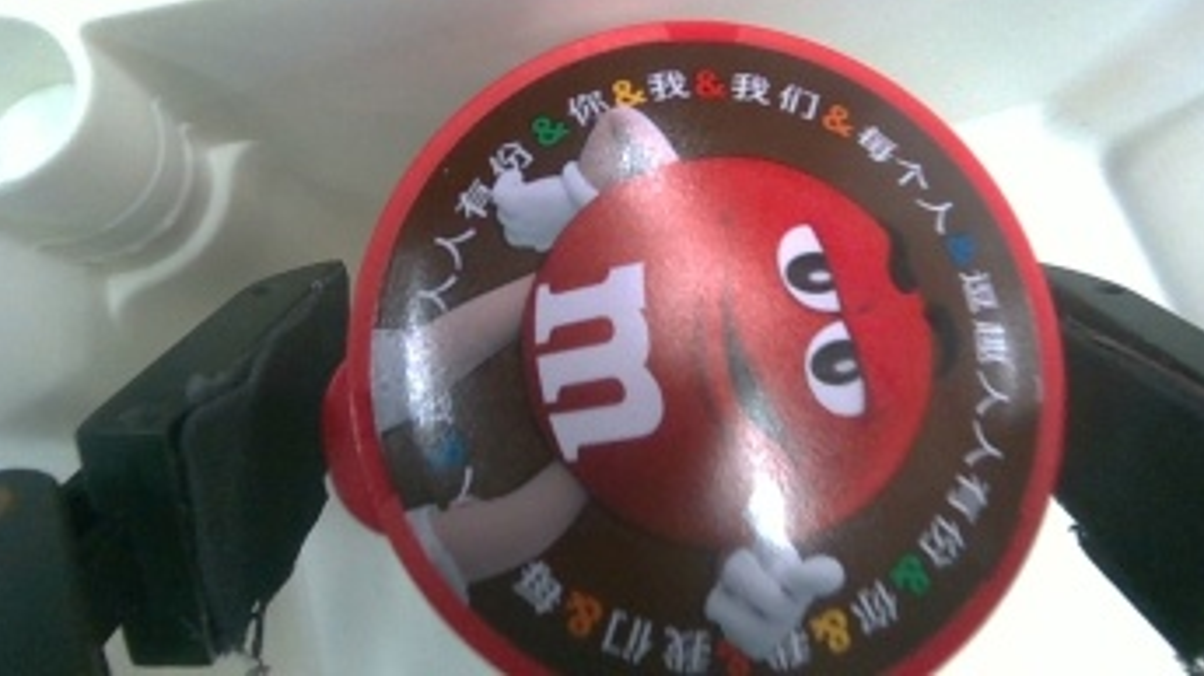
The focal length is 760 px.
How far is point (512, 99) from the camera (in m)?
0.072
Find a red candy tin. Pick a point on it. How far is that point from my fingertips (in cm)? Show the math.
Where the fingertips would meet: pixel (667, 313), depth ≈ 11.2 cm
Red candy tin: pixel (694, 408), depth ≈ 6.3 cm
Forward = object depth - fingertip depth = 6.3 - 11.2 = -4.9 cm
Right of the fingertips ≈ -0.2 cm
Down from the fingertips ≈ 0.4 cm
Distance = sqrt(forward^2 + right^2 + down^2) = sqrt((-4.9)^2 + (-0.2)^2 + 0.4^2) = 4.9 cm
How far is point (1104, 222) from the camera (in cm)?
15.4
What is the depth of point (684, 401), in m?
0.063
